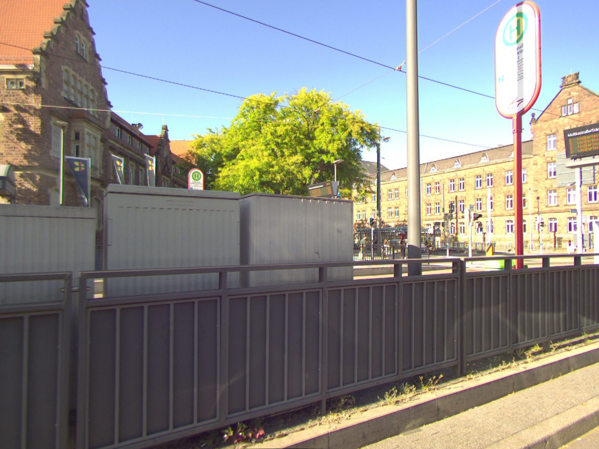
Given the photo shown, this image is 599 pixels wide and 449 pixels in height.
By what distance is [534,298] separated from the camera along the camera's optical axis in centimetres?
382

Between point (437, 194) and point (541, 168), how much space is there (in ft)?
60.9

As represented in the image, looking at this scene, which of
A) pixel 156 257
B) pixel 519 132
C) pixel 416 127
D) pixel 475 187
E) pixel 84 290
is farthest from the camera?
pixel 475 187

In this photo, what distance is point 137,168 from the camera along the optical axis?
42.6 metres

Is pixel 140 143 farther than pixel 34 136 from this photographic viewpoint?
Yes

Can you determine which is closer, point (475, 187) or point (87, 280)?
point (87, 280)

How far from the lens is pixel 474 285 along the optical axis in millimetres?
3338

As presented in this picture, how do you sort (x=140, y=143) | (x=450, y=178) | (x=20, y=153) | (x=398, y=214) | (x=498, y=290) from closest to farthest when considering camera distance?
(x=498, y=290) < (x=20, y=153) < (x=140, y=143) < (x=450, y=178) < (x=398, y=214)

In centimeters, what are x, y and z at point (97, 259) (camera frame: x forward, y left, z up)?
(187, 105, -17)

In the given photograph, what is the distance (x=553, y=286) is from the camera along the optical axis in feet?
13.3

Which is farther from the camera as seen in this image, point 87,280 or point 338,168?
point 338,168

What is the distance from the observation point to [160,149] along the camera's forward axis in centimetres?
4901

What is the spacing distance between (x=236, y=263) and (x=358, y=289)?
825 centimetres

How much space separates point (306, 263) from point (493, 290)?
81.4 inches

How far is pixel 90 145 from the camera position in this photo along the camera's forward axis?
2934cm

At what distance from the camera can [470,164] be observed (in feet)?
215

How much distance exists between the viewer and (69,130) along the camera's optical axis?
2791 centimetres

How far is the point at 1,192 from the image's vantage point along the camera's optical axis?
10392mm

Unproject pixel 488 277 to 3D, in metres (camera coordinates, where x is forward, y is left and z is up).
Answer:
(3.44, -1.72, -0.46)

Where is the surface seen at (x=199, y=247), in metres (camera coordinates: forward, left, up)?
(2.15, 0.59, -0.13)

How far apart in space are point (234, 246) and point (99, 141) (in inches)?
1409

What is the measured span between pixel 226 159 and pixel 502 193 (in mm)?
48503

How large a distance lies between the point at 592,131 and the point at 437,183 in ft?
218
